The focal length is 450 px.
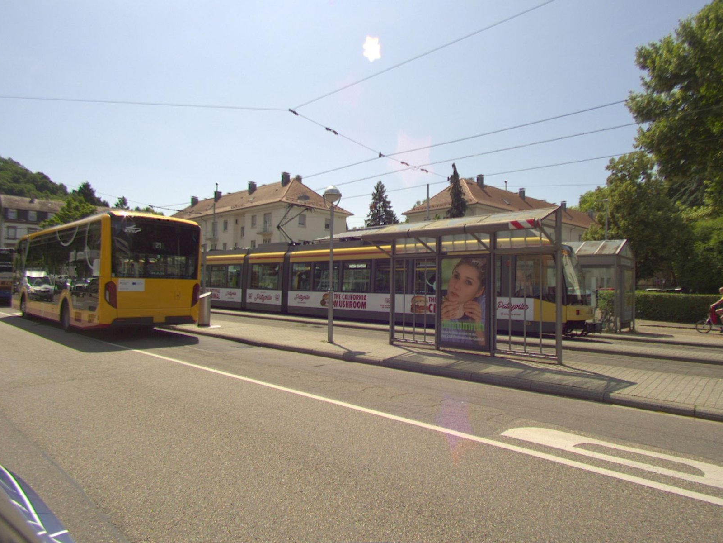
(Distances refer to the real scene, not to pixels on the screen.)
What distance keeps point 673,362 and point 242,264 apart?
19229 millimetres

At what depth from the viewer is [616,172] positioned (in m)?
42.2

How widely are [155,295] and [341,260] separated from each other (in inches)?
309

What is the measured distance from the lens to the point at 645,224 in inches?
1549

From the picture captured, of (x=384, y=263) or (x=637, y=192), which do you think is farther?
(x=637, y=192)

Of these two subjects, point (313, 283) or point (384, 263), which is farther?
point (313, 283)

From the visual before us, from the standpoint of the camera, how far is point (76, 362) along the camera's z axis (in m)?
8.86

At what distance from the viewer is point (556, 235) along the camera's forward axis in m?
7.62

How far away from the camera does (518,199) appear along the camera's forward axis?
200 feet

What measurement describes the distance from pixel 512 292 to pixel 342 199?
16.1 ft

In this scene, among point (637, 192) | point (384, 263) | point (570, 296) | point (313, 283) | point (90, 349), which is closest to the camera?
point (90, 349)

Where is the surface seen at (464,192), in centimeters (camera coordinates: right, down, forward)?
(1186, -882, 5147)

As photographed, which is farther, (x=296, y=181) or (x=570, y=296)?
(x=296, y=181)

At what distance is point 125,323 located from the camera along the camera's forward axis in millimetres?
11620

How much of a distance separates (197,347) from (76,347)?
274cm

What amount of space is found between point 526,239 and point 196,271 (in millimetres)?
9544

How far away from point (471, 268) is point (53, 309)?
42.5 feet

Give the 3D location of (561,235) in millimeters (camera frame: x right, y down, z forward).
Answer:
(3464, -602, 7691)

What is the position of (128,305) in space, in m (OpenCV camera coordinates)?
(-5.91, 0.84, 11.71)

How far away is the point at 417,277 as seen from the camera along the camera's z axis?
10.2 m

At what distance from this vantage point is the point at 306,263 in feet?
65.1

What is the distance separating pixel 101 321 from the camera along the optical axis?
446 inches

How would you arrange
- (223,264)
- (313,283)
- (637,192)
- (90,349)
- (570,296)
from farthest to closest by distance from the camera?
(637,192)
(223,264)
(313,283)
(570,296)
(90,349)
